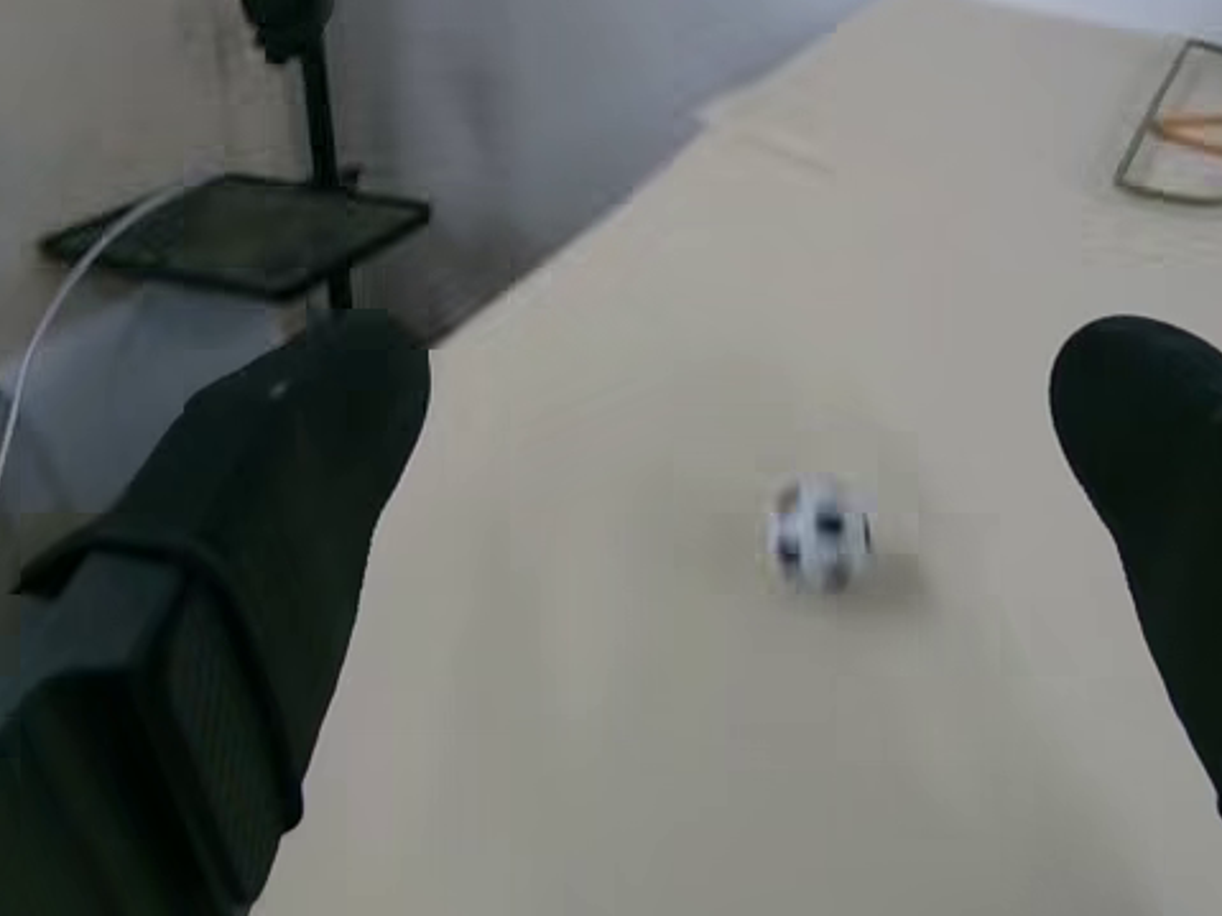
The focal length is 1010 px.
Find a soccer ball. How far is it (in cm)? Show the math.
Position in the image: (817, 526)
Edges: (769, 534), (871, 534)
Size in pixels = 871 − 769 = 102 px
Physical size ≈ 2.1 cm
Distance from the camera = focal length × physical size ÷ size in pixels = 1010 × 2.1 ÷ 102 = 20.8 cm
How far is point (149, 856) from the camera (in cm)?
6.4
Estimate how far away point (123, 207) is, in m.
0.73
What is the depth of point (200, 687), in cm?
6.4
